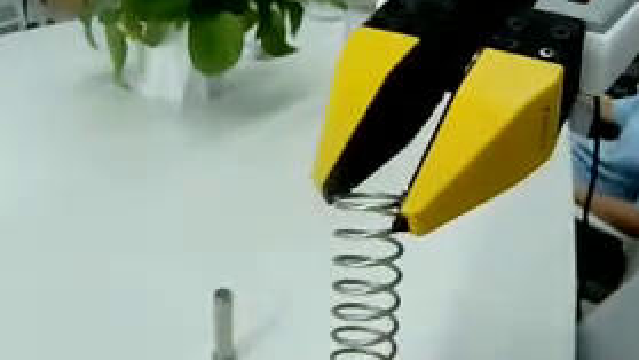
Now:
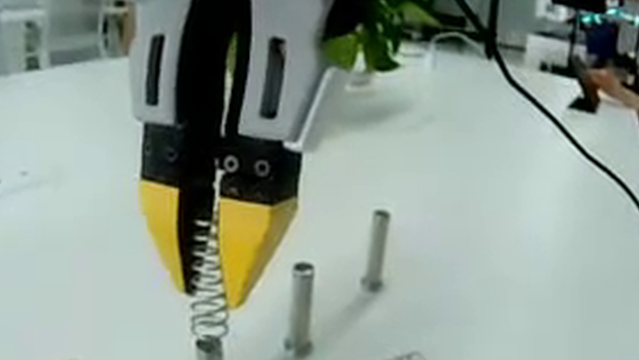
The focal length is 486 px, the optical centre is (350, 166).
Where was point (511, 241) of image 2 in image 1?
[398, 285]
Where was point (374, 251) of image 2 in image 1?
[221, 330]
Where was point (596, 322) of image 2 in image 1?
out of view
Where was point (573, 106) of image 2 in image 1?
hidden
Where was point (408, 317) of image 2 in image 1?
out of view
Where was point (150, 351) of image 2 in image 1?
out of view
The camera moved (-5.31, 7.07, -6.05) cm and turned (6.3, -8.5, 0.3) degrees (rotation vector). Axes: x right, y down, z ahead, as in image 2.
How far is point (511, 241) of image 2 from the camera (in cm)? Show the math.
In image 1: (398, 285)
Lens distortion: too large to triangulate
Depth by eye ≈ 43.3 cm
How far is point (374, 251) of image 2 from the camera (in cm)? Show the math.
In image 1: (221, 330)
Lens distortion: too large to triangulate
Depth by eye ≈ 33.5 cm
